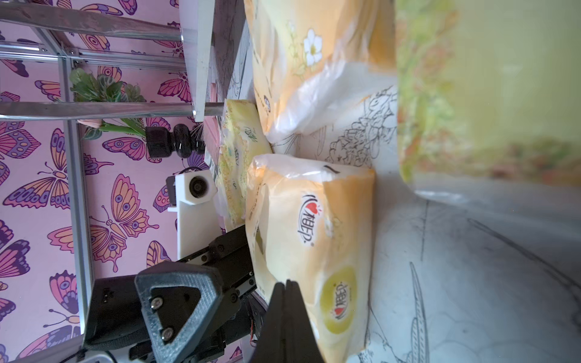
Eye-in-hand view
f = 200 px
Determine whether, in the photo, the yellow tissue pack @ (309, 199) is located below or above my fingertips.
In the photo, the yellow tissue pack @ (309, 199) is above the fingertips.
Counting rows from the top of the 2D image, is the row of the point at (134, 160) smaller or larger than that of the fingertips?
The row number is smaller for the point at (134, 160).
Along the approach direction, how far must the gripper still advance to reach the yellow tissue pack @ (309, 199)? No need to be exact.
The yellow tissue pack @ (309, 199) is 3 centimetres ahead.
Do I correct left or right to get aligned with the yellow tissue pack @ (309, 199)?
From what I can see, right.
